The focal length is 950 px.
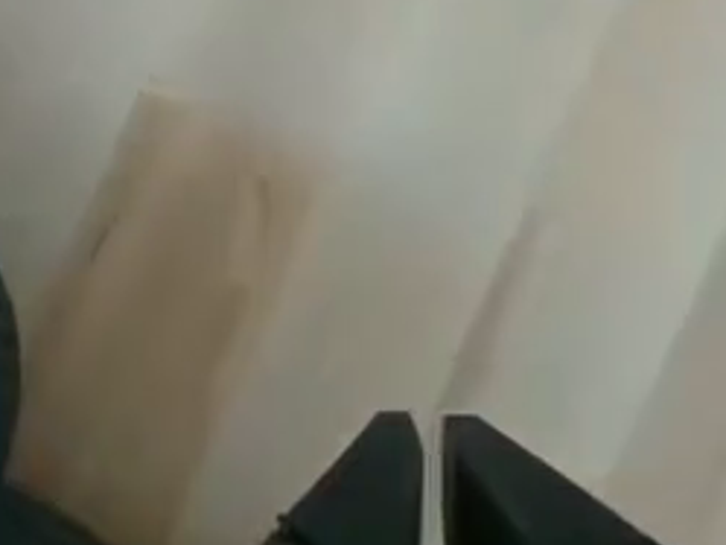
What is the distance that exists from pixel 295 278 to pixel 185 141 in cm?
3.7

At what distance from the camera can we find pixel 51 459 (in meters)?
0.20

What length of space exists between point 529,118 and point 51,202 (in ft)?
0.34

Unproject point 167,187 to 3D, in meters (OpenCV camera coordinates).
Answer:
(-0.041, -0.018, 0.197)

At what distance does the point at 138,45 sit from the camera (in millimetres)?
193

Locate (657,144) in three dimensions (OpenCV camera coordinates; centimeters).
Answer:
(6.7, -2.9, 21.6)

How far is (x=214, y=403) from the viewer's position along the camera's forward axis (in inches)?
8.00

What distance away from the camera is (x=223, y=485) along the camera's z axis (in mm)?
205

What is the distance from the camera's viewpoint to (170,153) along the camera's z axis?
196 mm

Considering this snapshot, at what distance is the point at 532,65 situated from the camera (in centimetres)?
20.9

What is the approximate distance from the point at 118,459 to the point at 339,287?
6.0cm

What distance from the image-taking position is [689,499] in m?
0.23

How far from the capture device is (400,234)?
0.21 m

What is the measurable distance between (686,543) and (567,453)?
4.0 centimetres

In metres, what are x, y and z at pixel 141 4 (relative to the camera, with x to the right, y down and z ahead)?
(-0.045, -0.055, 0.192)

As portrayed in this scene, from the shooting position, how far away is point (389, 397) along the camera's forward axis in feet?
0.69

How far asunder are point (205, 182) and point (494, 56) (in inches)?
2.68
